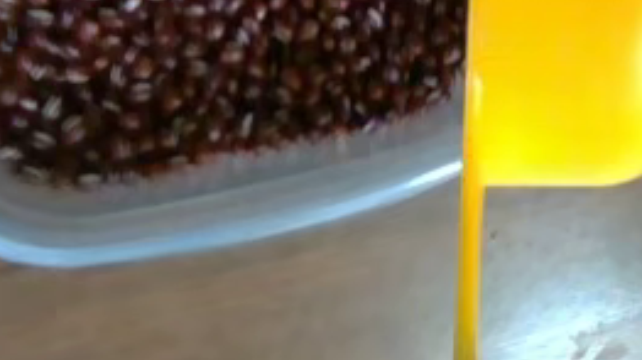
[request] Less than 10 cm between the lens and pixel (x=251, y=101)?
[reply] No.
[request] Less than 14 cm between the lens and pixel (x=388, y=155)?
[reply] No.
[request] Less than 14 cm between the lens and pixel (x=69, y=282)?
[reply] No.
[request] Less than 10 cm between the lens and pixel (x=393, y=20)?
[reply] No.
[request] Less than 56 cm between the lens and pixel (x=586, y=226)?
[reply] Yes.
[request] Less than 20 cm between the lens and pixel (x=555, y=302)?
[reply] No.
[request] How much distance separates the camera from pixel (x=18, y=199)? Round it.
[reply] 20 cm.
